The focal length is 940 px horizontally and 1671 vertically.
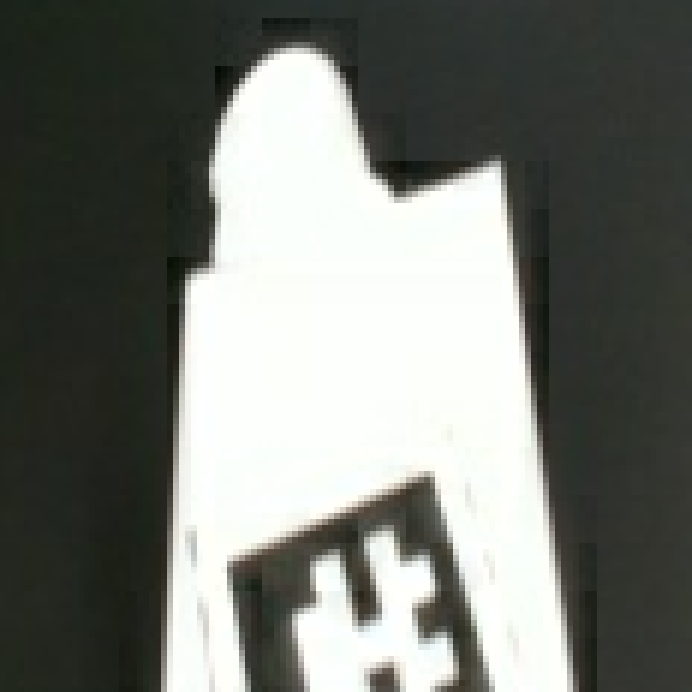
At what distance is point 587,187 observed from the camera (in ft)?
0.534

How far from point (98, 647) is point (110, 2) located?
0.271ft

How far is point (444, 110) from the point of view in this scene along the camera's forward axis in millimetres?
170

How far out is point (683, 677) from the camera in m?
0.126

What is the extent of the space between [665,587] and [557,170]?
49 millimetres

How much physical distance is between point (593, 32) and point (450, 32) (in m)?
0.026

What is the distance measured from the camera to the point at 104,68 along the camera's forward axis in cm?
17.5

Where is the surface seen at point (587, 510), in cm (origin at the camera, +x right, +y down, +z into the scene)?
(3.5, 1.3, 13.7)

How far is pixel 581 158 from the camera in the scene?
166 mm

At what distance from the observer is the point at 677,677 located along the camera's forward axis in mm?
126

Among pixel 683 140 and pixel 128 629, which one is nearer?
pixel 128 629

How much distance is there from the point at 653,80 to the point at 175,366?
9.1 centimetres

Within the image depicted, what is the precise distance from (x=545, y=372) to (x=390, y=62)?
0.159 ft

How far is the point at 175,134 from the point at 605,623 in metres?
0.087

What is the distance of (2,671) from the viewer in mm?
126

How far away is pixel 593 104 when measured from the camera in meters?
0.171

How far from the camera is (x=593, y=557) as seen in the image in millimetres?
134

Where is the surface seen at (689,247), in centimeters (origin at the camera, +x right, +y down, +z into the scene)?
(5.6, -0.9, 15.7)

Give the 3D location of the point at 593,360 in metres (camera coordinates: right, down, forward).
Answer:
(0.038, 0.001, 0.148)
